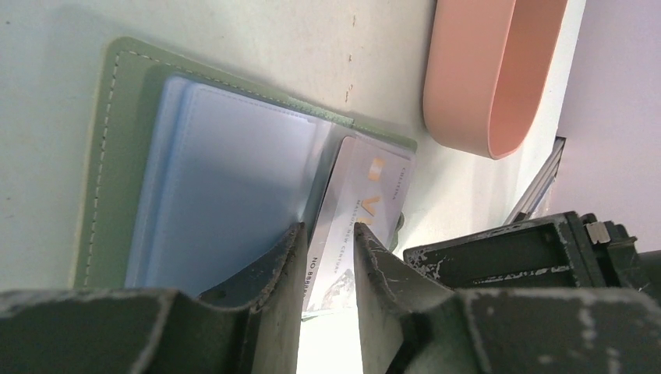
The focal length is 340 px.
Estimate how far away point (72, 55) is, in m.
0.08
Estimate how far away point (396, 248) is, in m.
0.23
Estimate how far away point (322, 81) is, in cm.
13.8
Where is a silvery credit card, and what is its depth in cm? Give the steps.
Position in the image: (372, 171)
Endpoints: (328, 312), (382, 141)
Apparent size = √((382 − 328)² + (312 − 141)²) = 179 px
True size ≈ 9.1 cm
Distance = focal length × true size ÷ apparent size = 340 × 9.1 ÷ 179 = 17.3 cm
